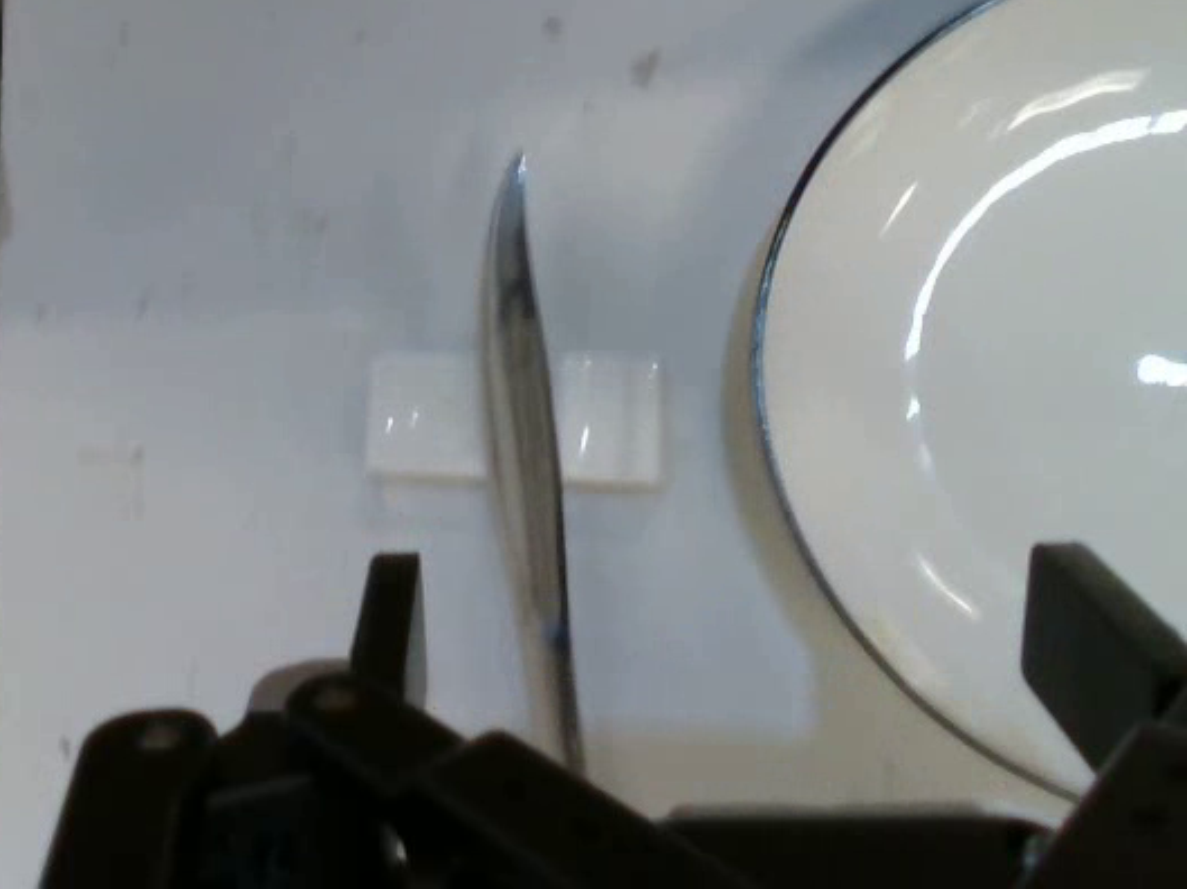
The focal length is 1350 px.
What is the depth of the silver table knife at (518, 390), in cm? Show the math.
Actual size ≈ 13.3 cm
Opposite edges: (502, 179), (544, 705)
Apparent size = √((544 − 502)² + (705 − 179)²) = 528 px
Depth = focal length × actual size / apparent size = 1350 × 13.3 / 528 = 34.0 cm
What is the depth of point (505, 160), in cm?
35.4
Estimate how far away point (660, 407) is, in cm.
32.0
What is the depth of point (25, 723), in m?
0.365
